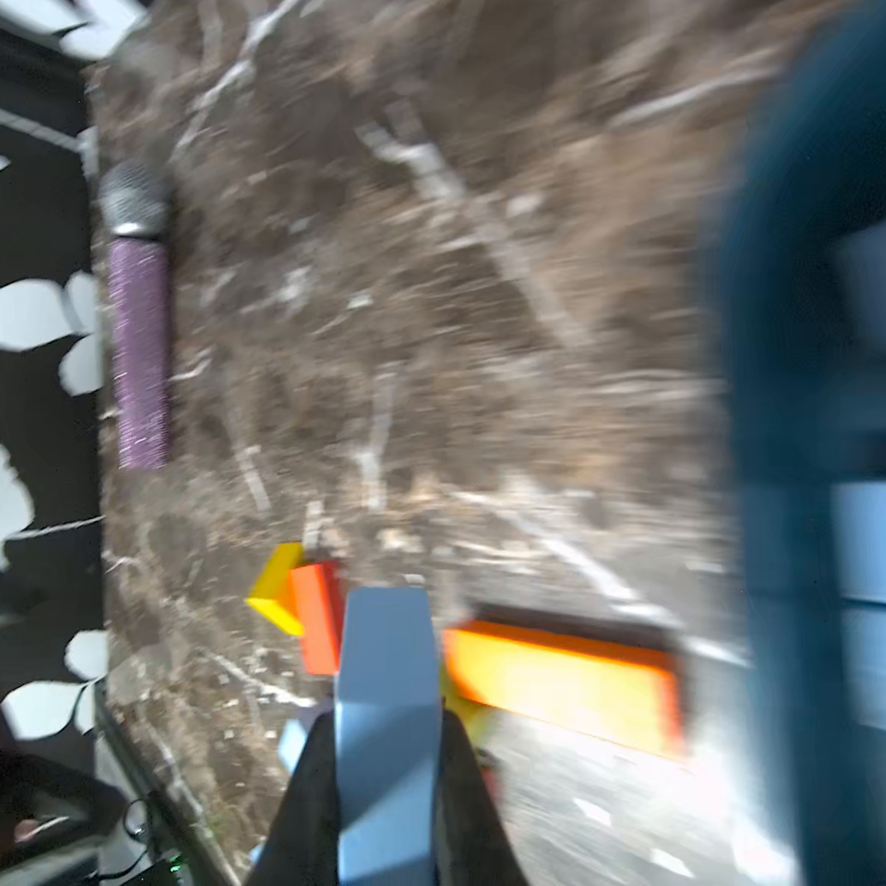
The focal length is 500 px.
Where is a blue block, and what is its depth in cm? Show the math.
Pixel: (388, 684)
Opposite edges: (335, 736), (440, 736)
Apparent size = 440 - 335 = 105 px
Physical size ≈ 1.5 cm
Distance from the camera = focal length · physical size / apparent size = 500 · 1.5 / 105 = 7.1 cm
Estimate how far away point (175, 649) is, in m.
0.484
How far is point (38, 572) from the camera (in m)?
0.635
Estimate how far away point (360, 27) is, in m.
0.265
